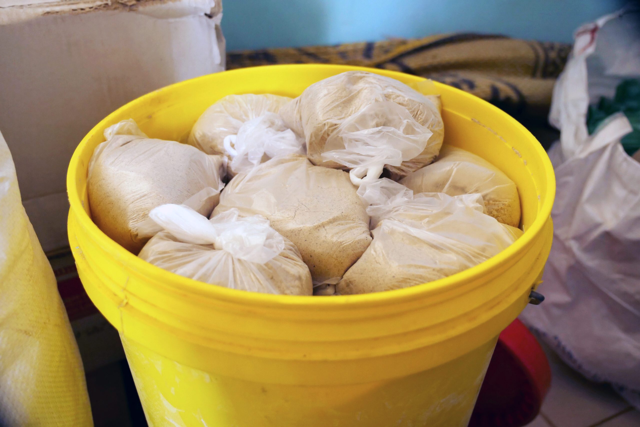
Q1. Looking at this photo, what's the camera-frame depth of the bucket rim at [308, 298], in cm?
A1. Roughly 34.5 cm from the viewpoint.

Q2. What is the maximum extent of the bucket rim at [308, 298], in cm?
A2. Best guess, 28.6 cm.

